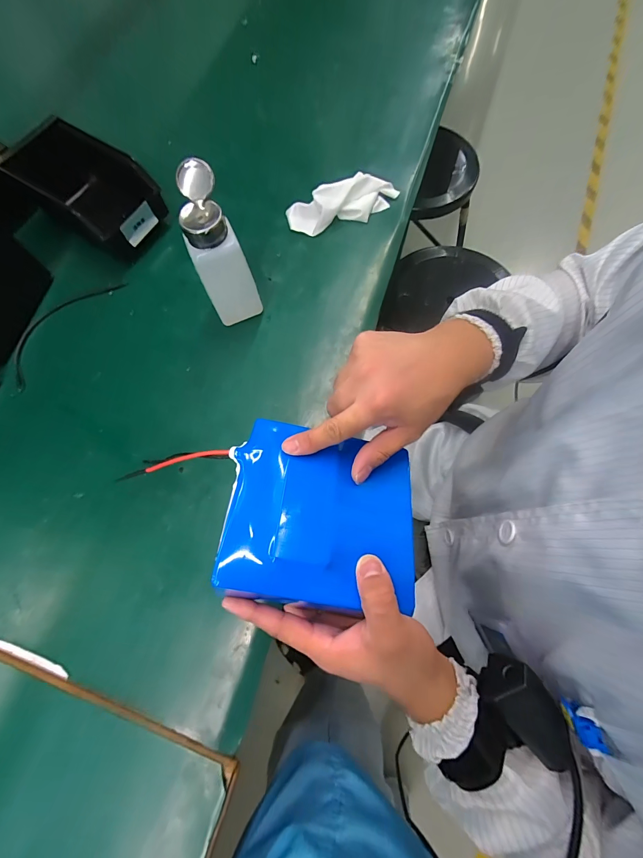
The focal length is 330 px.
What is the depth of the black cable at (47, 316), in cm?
41.3
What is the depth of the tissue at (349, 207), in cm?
44.4
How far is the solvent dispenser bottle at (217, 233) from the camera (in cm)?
35.1
